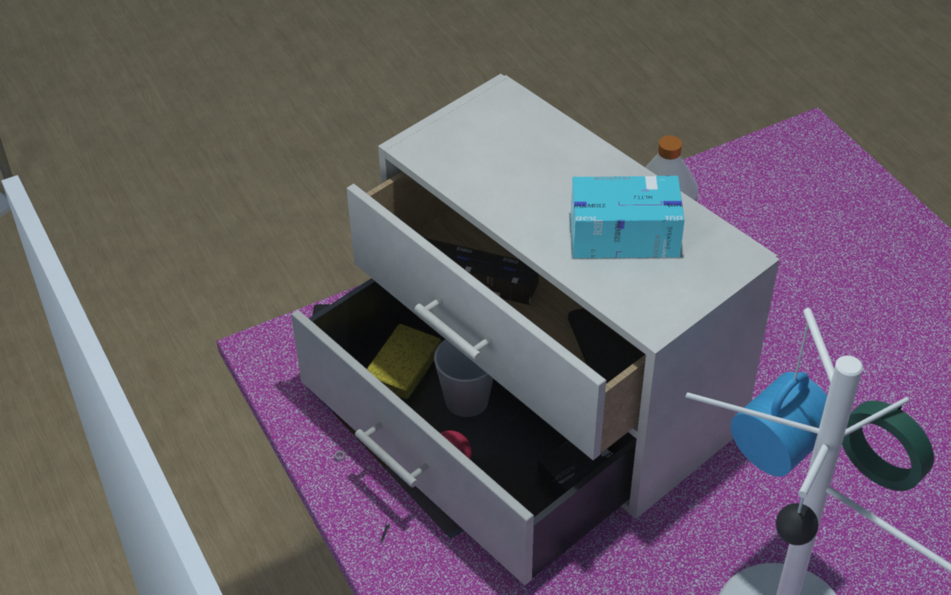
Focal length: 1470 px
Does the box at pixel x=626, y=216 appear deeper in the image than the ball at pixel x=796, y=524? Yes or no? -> Yes.
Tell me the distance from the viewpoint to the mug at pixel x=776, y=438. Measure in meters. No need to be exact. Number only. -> 1.6
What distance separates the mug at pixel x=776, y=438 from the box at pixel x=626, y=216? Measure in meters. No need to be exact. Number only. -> 0.3
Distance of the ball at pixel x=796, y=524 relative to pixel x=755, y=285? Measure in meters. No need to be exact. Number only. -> 0.4
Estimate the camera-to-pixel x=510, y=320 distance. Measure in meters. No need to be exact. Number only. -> 1.7
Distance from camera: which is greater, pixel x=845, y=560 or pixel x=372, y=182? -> pixel x=372, y=182
